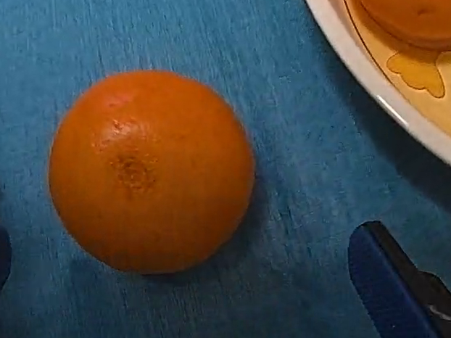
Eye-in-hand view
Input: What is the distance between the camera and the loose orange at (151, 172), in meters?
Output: Approximately 0.107 m.
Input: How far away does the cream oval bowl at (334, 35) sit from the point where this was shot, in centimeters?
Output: 12.0 cm from the camera.
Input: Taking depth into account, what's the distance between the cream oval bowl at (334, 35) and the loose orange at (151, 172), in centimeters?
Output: They're about 6.3 cm apart.
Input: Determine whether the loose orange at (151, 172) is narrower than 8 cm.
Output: yes
